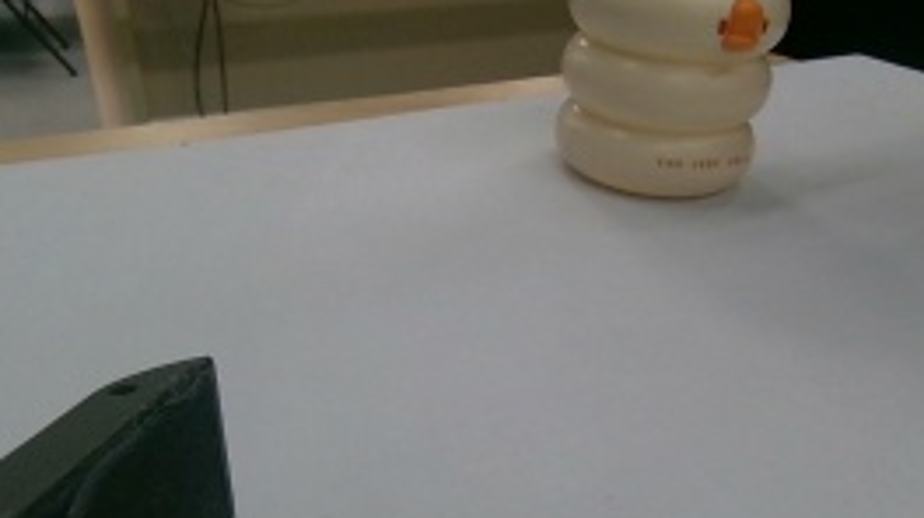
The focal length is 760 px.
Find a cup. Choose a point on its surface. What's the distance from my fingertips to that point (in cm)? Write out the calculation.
Where the fingertips would meet: pixel (589, 385), depth ~ 11.2 cm
Cup: pixel (677, 71), depth ~ 34.2 cm
Forward = object depth - fingertip depth = 34.2 - 11.2 = 23.0 cm
Right of the fingertips ~ 6.0 cm
Down from the fingertips ~ -13.7 cm
Straight-line distance = sqrt(forward**2 + right**2 + down**2) = sqrt(23.0**2 + 6.0**2 + (-13.7)**2) = 27.4 cm
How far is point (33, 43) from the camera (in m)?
2.925
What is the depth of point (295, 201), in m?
0.347
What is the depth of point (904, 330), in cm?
29.3
